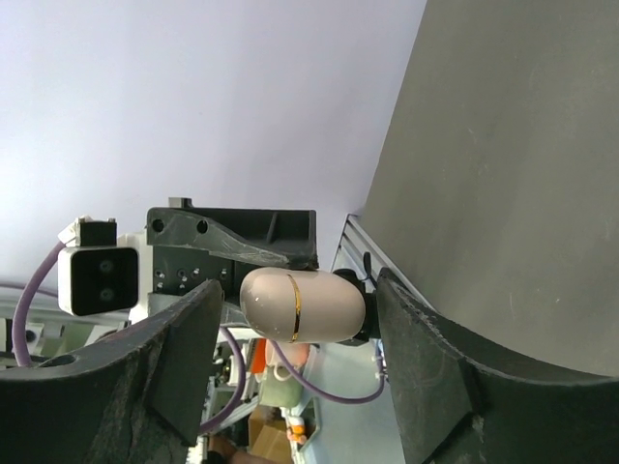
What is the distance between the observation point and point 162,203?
2.319 ft

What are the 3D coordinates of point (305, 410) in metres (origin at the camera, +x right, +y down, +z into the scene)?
(-0.010, 0.401, 0.863)

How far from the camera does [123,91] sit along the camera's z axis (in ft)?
2.033

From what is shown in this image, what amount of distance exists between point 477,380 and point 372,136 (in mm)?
719

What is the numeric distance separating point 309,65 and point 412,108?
19.8 cm

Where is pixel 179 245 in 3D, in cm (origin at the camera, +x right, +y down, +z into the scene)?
(-7.3, 0.6, 21.4)

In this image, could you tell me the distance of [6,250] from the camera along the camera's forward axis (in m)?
0.680

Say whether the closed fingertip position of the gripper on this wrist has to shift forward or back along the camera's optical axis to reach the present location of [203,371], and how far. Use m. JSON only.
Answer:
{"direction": "back", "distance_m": 0.031}

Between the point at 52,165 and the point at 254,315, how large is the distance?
2.176ft

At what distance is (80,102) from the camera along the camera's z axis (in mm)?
613

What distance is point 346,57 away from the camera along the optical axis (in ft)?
2.208

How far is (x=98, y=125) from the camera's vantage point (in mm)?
631

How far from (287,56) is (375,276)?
16.12 inches

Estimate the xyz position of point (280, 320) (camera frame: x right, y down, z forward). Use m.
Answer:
(-0.011, 0.032, 0.145)

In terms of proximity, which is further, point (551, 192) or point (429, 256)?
point (429, 256)

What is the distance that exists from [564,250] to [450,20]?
390 millimetres

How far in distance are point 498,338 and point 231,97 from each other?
1.812 feet

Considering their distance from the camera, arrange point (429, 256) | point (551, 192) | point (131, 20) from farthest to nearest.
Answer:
point (131, 20), point (429, 256), point (551, 192)

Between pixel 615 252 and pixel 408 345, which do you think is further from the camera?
pixel 615 252

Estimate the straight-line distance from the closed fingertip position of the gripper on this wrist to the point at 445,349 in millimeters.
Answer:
75

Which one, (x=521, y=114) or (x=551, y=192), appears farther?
(x=521, y=114)

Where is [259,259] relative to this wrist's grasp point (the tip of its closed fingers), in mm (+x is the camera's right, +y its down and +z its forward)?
(-19, -9, 22)

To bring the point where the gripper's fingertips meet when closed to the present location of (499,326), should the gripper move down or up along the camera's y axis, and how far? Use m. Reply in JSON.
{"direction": "down", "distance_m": 0.073}

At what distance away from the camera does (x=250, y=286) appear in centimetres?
15.1

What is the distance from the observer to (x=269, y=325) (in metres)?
0.146

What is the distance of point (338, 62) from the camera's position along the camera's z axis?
67.3 cm

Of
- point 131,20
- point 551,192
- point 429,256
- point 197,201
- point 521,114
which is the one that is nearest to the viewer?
point 551,192
